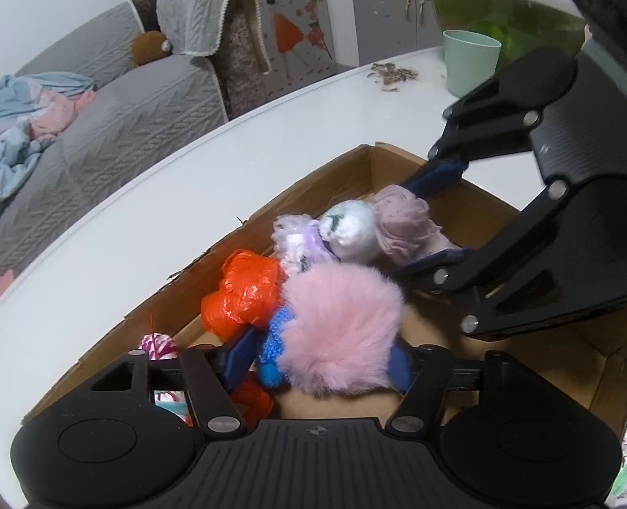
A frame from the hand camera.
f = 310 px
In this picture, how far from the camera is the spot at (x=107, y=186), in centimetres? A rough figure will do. The camera is 80 centimetres from the spot at (x=107, y=186).
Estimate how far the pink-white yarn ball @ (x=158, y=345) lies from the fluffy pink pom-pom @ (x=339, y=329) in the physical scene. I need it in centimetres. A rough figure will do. About 10 centimetres.
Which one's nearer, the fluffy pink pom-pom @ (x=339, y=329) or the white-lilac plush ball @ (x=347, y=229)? The fluffy pink pom-pom is in front.
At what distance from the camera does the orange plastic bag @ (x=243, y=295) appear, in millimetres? About 154 millimetres.
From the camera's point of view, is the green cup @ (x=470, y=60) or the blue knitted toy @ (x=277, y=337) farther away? That's the green cup.
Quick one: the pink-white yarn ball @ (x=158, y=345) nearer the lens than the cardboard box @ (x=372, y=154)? Yep.
